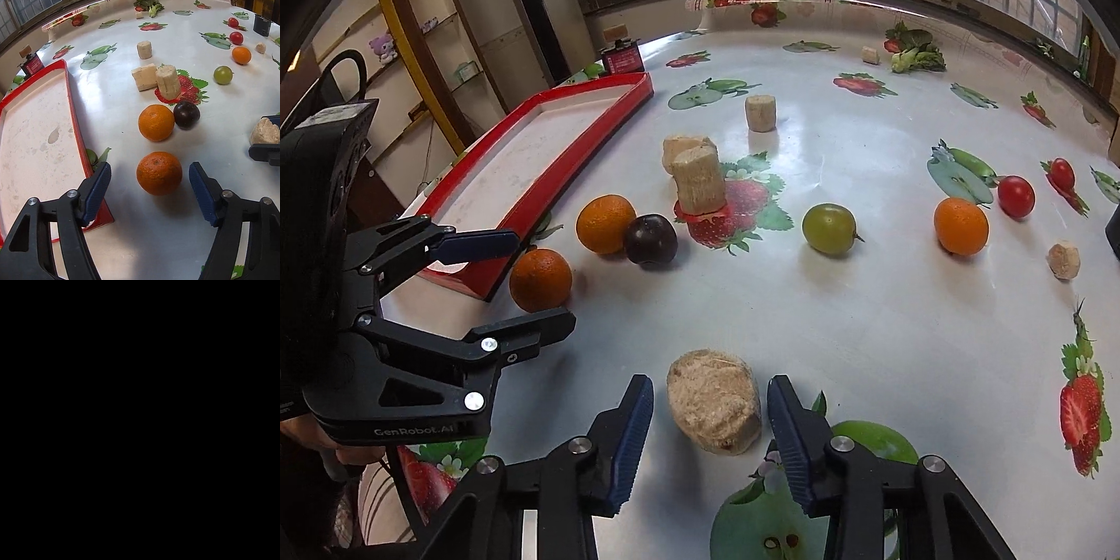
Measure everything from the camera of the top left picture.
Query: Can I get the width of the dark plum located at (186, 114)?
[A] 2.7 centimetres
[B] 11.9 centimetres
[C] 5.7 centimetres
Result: A
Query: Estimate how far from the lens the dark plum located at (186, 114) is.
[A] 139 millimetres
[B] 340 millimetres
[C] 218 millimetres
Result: A
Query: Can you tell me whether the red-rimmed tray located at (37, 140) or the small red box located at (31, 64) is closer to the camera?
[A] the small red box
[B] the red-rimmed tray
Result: B
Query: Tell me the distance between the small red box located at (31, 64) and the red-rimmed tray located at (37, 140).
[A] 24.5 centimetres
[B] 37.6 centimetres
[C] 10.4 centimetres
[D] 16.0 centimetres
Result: A
